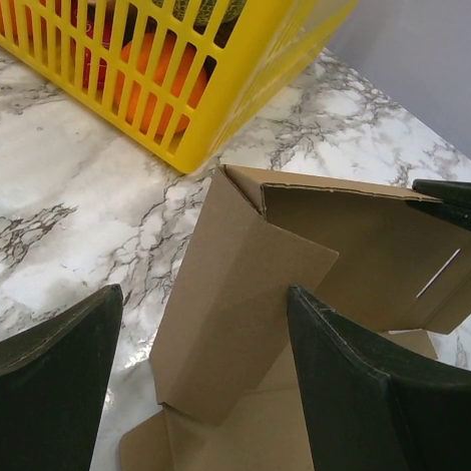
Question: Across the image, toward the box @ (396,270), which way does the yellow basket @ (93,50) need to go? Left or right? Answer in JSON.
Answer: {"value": "right"}

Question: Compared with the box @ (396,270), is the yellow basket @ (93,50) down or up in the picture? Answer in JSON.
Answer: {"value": "up"}

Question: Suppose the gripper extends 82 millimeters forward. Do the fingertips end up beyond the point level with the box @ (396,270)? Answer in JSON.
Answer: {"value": true}

